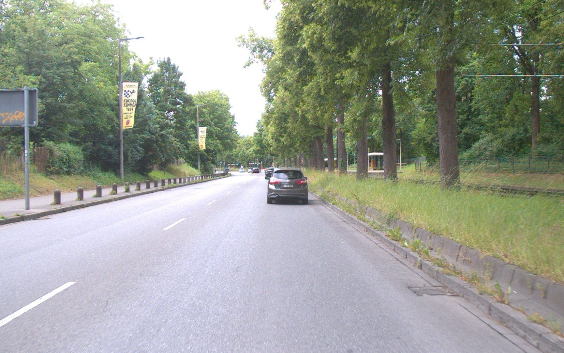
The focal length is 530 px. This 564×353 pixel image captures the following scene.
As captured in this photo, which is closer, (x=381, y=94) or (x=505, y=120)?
(x=381, y=94)

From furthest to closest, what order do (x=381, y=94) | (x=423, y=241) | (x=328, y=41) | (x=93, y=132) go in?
(x=93, y=132) > (x=381, y=94) > (x=328, y=41) > (x=423, y=241)

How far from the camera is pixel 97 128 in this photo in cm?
3993

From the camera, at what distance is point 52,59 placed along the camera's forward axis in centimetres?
3424

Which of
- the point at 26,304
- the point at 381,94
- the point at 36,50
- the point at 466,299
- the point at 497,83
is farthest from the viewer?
the point at 497,83

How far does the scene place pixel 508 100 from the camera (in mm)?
44917

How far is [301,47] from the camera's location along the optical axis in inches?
615

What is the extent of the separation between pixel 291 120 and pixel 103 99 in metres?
18.3

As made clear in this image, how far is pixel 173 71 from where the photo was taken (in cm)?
6584

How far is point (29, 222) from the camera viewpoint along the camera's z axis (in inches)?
620

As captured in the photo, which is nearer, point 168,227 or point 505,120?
point 168,227

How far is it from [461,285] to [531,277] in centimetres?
106

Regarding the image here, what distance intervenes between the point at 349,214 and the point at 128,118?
30.1 meters

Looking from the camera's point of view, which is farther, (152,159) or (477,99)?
(152,159)

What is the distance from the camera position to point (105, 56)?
41151mm

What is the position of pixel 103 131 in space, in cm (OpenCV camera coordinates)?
(-1347, -326, 3971)

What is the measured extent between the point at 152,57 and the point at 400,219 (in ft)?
195

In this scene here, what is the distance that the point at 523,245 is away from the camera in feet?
21.2

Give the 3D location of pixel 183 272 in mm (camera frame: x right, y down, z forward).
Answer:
(-1449, 1342, 7765)

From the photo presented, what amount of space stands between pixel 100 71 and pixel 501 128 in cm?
3187

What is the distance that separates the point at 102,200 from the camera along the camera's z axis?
77.5 feet

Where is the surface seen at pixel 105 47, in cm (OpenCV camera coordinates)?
(-1453, -1015, 4333)

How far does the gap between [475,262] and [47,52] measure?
112ft
